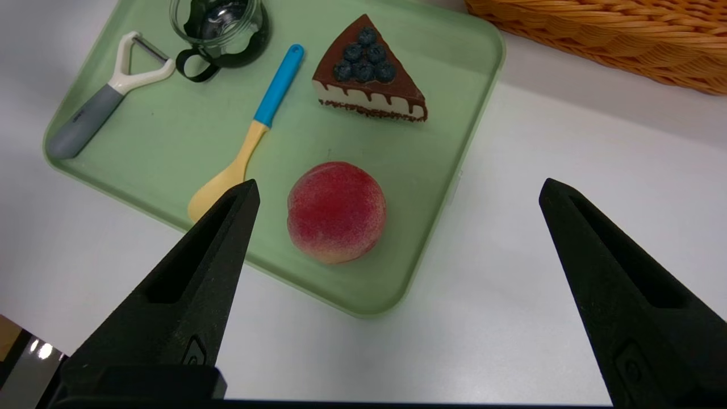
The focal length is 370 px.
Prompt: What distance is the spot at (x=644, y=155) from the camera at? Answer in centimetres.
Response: 28.4 cm

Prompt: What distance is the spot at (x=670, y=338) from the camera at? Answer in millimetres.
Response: 65 mm

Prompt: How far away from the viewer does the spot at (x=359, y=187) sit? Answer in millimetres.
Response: 248 mm

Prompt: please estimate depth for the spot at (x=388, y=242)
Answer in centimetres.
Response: 29.8 cm

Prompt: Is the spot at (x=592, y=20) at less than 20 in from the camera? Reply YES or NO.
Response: YES

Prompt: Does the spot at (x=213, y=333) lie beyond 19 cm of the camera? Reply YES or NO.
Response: NO

